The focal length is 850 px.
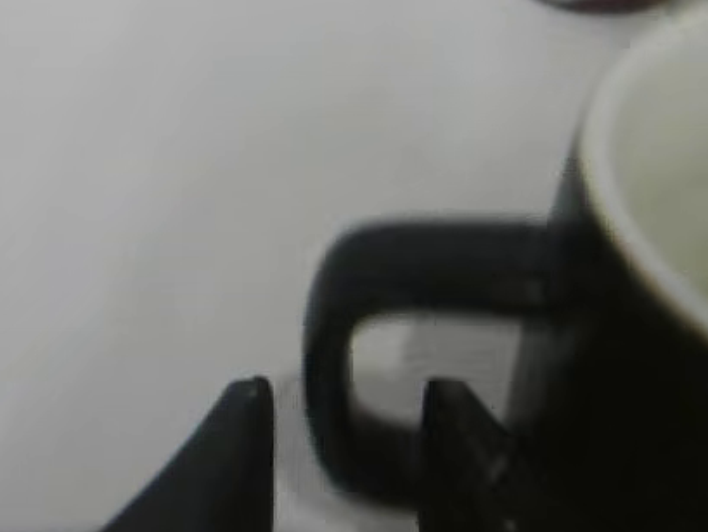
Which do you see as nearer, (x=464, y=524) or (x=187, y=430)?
(x=464, y=524)

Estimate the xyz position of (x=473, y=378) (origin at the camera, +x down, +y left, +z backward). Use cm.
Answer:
(2.3, -2.4, -17.4)

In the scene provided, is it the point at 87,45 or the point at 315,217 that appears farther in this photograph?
the point at 87,45

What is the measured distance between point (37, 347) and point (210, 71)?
4.44 inches

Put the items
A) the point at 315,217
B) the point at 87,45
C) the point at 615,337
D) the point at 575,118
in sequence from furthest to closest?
the point at 87,45, the point at 575,118, the point at 315,217, the point at 615,337

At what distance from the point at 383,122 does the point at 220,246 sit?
0.208 ft

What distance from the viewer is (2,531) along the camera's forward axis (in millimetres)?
156

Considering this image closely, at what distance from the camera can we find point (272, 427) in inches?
4.37

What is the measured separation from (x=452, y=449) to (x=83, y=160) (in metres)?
0.169

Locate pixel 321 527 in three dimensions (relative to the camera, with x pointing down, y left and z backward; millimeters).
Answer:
(46, 6, -153)

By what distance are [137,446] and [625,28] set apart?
196 mm

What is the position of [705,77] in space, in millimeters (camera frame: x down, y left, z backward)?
(-24, -45, -111)

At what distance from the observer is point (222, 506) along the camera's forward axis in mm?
85

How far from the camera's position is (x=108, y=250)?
207 mm

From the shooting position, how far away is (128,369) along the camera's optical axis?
18.0 centimetres

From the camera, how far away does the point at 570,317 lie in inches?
3.54

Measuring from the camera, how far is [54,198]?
0.730 feet

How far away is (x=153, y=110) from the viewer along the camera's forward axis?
24.9cm

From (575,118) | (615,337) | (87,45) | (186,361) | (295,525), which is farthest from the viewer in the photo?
(87,45)

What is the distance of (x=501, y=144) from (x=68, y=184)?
11.7 cm

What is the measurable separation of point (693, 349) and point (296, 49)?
21.4 cm

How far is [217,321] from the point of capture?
18.9 cm
